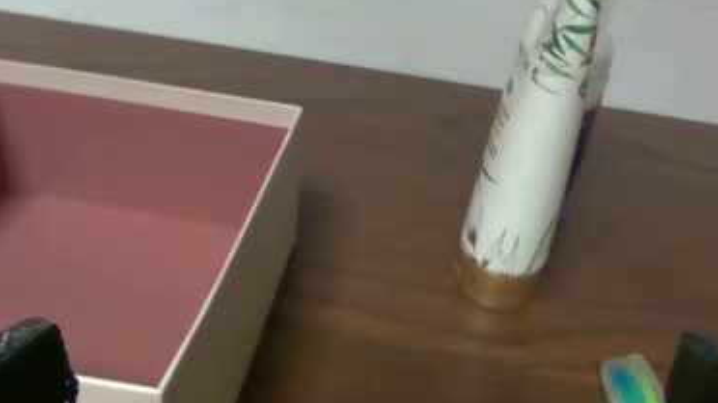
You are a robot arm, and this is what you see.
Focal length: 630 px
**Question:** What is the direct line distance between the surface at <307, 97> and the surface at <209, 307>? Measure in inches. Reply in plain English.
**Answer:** The direct distance between the surface at <307, 97> and the surface at <209, 307> works out to 14.1 in.

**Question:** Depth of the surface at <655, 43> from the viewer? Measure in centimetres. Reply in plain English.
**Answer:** Looking through the camera, the surface at <655, 43> is about 55.7 cm away.

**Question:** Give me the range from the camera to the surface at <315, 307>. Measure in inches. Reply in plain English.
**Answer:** The camera sees the surface at <315, 307> at a depth of 13.5 in.

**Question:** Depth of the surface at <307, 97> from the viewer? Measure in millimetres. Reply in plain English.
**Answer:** From the lens, the surface at <307, 97> is about 546 mm away.

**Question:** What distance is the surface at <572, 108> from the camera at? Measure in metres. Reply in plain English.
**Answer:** The z-distance from the camera to the surface at <572, 108> is 0.275 m.

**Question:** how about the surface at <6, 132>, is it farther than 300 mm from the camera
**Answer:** yes

